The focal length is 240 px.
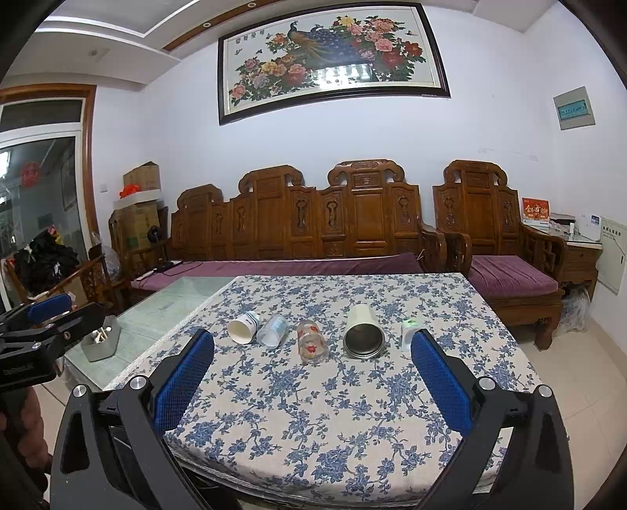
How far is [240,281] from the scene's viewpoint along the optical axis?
1045 mm

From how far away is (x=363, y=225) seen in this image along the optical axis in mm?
1581

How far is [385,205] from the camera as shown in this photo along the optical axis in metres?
1.531

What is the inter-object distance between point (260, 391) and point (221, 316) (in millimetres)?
374

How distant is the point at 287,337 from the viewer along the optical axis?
61.5 cm

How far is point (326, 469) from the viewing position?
257 mm

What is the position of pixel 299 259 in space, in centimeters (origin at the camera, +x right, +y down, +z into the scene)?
(-8.7, -3.5, 166.2)

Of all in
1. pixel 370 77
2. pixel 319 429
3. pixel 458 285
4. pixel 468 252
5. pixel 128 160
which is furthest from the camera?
pixel 128 160

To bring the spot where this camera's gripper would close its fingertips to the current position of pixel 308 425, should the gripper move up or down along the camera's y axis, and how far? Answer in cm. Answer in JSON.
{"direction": "down", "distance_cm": 23.5}

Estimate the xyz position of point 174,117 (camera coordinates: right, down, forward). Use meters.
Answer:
(-1.359, -1.450, 1.770)

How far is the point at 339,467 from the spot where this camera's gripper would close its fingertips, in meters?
0.291

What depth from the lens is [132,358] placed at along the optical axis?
20.20 inches

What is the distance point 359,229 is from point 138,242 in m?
1.848

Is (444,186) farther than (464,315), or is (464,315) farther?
(444,186)

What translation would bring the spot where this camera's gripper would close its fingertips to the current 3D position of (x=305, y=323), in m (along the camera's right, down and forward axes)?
(-0.018, 0.105, 0.439)

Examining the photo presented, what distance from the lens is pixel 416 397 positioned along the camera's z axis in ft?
1.201

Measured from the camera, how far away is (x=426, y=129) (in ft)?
4.439

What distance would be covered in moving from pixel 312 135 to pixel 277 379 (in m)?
1.617

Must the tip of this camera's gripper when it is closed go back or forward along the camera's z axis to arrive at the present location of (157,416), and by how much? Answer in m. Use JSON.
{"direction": "back", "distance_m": 0.073}

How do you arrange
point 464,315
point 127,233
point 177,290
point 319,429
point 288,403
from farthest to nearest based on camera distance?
point 127,233, point 177,290, point 464,315, point 288,403, point 319,429

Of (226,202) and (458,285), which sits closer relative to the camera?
(458,285)

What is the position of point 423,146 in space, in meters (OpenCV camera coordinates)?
(0.770, -0.812, 1.398)

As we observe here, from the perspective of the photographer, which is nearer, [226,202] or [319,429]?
[319,429]

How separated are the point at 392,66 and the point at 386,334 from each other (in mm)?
1786

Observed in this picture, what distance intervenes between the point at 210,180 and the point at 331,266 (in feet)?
4.275

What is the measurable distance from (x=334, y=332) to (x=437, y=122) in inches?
62.62

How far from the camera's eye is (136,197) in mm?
1656
